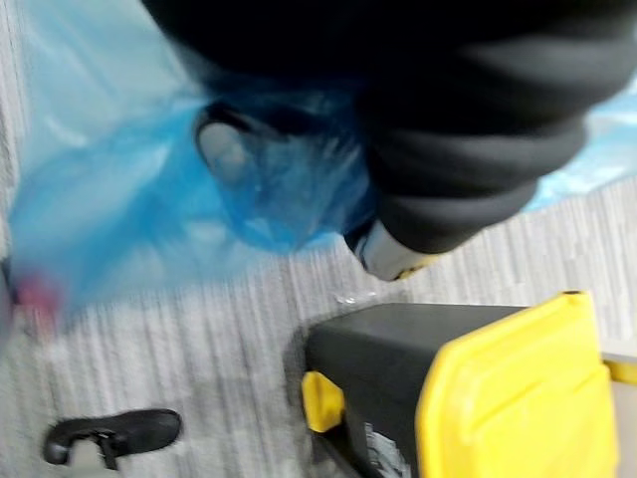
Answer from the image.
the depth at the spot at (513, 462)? 10.9 inches.
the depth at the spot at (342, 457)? 21.0 inches.
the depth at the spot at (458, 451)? 10.8 inches.
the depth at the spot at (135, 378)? 20.1 inches.
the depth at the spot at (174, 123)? 4.4 inches.
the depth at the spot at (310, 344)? 24.9 inches.
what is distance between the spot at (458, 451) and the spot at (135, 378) 19.9 inches.
